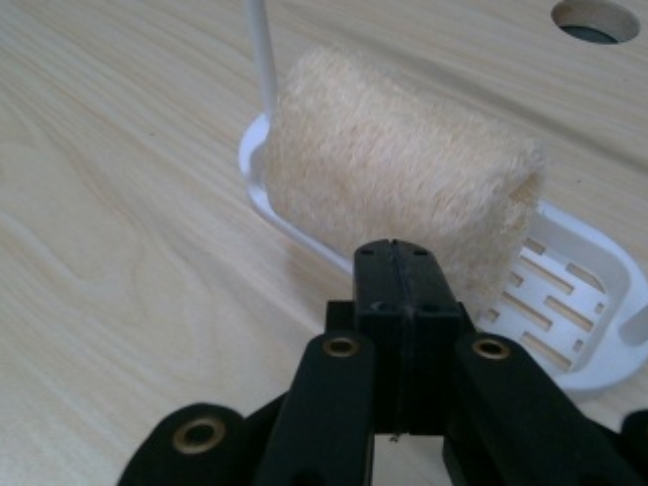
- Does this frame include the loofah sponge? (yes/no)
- yes
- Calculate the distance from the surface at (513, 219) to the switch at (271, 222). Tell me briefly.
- I can't answer that: there isn't a switch in the photo.
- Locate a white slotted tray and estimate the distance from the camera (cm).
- (563, 294), 15.3 cm
